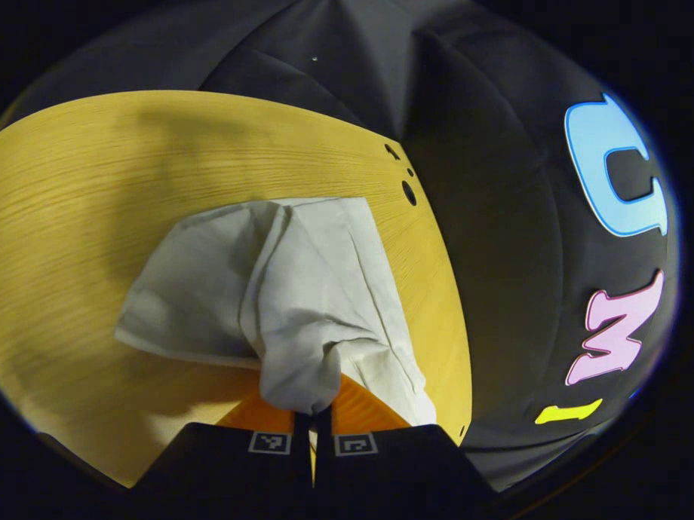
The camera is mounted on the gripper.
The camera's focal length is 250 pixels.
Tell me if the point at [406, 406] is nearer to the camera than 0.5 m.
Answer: Yes
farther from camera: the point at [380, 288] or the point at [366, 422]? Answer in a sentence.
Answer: That would be the point at [380, 288].
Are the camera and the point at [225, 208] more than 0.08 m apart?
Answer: Yes
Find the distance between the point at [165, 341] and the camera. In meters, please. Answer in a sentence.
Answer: It's roughly 0.087 m from the lens.
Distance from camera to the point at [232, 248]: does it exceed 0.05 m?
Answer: Yes
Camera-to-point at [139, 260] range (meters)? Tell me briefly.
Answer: 0.088 m, roughly.
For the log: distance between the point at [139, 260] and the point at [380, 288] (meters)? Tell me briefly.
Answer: About 0.207 m.
